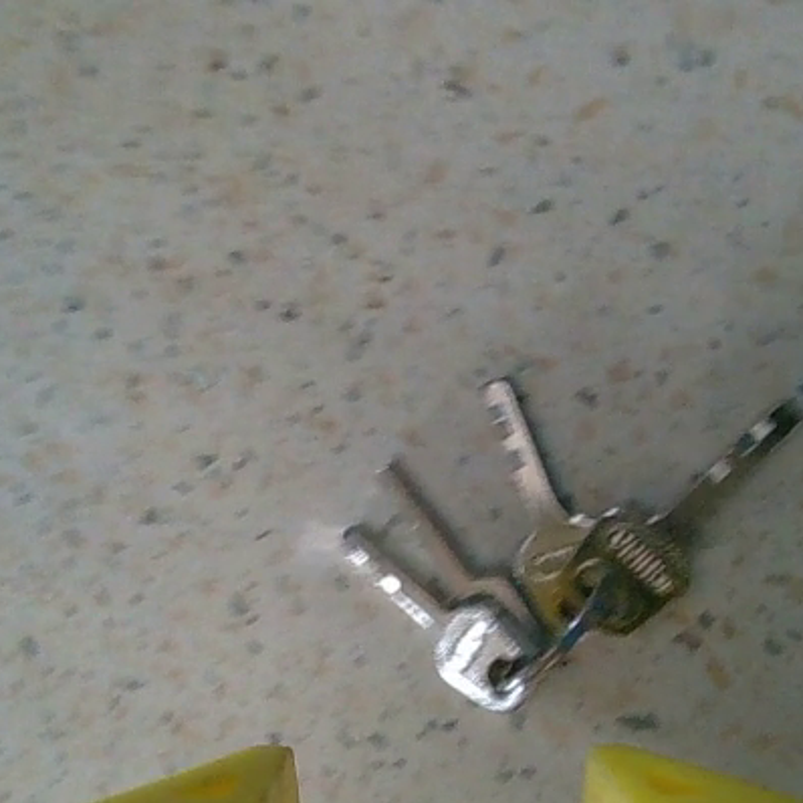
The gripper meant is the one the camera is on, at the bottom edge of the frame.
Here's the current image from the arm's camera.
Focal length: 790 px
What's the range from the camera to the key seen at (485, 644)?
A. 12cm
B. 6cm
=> A.
